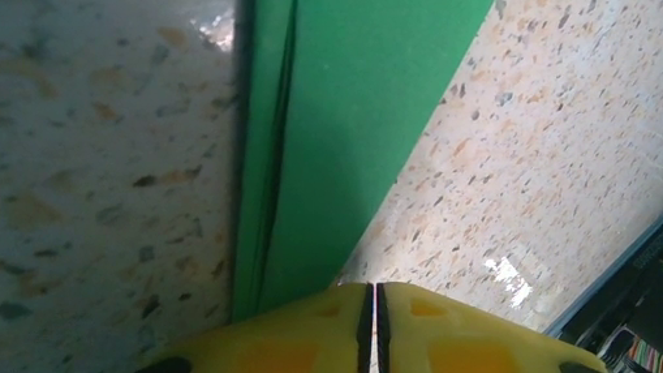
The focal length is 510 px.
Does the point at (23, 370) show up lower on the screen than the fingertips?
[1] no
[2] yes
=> [2]
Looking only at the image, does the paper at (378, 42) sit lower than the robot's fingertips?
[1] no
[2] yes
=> [1]
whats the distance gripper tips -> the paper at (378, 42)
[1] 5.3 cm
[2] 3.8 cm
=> [1]
